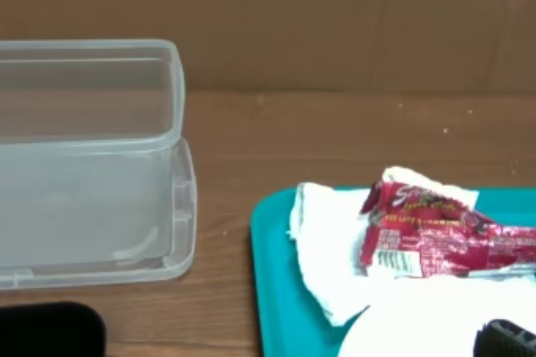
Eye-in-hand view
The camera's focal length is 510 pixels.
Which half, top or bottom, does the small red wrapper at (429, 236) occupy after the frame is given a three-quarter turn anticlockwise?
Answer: Bottom
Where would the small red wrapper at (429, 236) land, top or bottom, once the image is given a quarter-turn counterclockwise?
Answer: Top
